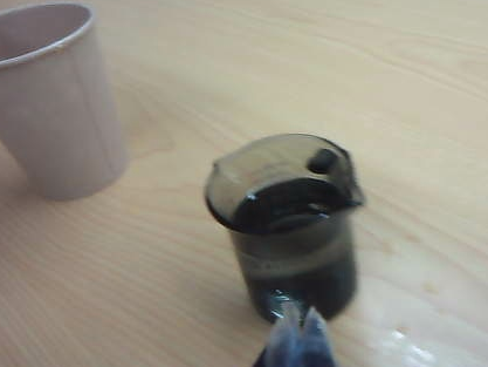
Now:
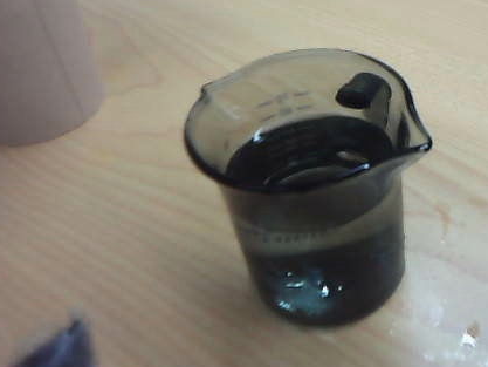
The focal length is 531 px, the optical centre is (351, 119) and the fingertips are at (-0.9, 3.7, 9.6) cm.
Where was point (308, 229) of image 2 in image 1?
[288, 259]
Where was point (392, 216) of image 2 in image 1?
[345, 249]
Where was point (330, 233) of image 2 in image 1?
[303, 262]
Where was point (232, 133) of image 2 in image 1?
[235, 192]
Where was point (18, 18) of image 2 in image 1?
[71, 106]
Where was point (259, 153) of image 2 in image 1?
[254, 206]
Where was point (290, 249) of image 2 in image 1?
[277, 273]
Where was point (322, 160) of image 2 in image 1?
[297, 210]
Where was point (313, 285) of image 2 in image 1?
[293, 299]
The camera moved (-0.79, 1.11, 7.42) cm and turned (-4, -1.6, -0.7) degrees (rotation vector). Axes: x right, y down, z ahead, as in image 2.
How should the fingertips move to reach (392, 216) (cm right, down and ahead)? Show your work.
Same point in image 1: (345, 249)
Lens distortion: small
Corrected for the turn = (345, 249) rotated by (4, 1.6, 0.7) degrees = (358, 210)
Shift in x = 358 - 392 = -34 px
Pixels from centre = 358 - 351 = 7 px
Depth = (focal length × move right - pixels from centre × move ahead) / shift = (531 × (-0.79) - 7 × 7.42) / (-34) = (-419.49 - 51.94) / (-34) = -471.43 / (-34) = 13.9 cm
Right of the camera = (x - centre x) × depth / focal length = (392 - 351) × 13.9 / 531 = 1.1 cm
Down from the camera = (y - centre y) × depth / focal length = (216 - 119) × 13.9 / 531 = 2.5 cm
From the fingertips = (right, down, depth) - fingertips = (1.1, 2.5, 13.9) - (-0.9, 3.7, 9.6) = (2.0, -1.2, 4.3) cm
Would the fingertips close on that exact spot? no
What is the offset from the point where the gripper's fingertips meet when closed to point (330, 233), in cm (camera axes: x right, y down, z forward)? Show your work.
Same point in image 1: (303, 262)
Lens distortion: small
Corrected for the turn = (303, 262) rotated by (4, 1.6, 0.7) degrees = (317, 222)
Shift in x = 317 - 330 = -13 px
Pixels from centre = 317 - 351 = -34 px
Depth = (focal length × move right - pixels from centre × move ahead) / shift = (531 × (-0.79) - (-34) × 7.42) / (-13) = (-419.49 - (-252.28)) / (-13) = -167.21 / (-13) = 12.9 cm
Right of the camera = (x - centre x) × depth / focal length = (330 - 351) × 12.9 / 531 = -0.5 cm
Down from the camera = (y - centre y) × depth / focal length = (233 - 119) × 12.9 / 531 = 2.8 cm
From the fingertips = (right, down, depth) - fingertips = (-0.5, 2.8, 12.9) - (-0.9, 3.7, 9.6) = (0.4, -0.9, 3.3) cm
Would the fingertips close on that exact spot? no
